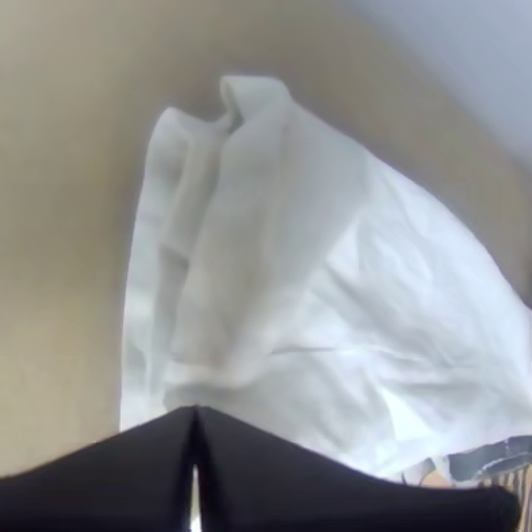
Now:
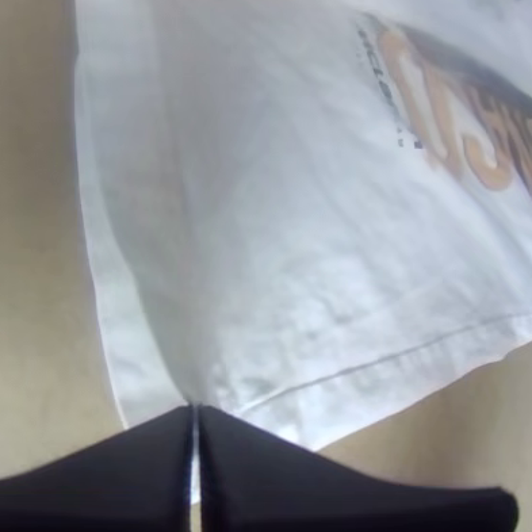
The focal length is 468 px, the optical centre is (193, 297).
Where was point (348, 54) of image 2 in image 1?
hidden
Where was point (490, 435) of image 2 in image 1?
out of view
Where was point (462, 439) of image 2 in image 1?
out of view
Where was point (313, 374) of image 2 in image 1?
out of view
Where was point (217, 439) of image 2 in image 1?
on the gripper
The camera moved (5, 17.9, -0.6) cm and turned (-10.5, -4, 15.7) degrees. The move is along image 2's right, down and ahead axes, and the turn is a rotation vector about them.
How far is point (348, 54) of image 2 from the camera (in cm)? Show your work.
Match in image 1: hidden, so can't triangulate
Depth by eye: about 21.5 cm
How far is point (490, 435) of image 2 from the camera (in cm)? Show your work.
Match in image 1: out of view, so can't triangulate
Depth by eye: about 21.5 cm
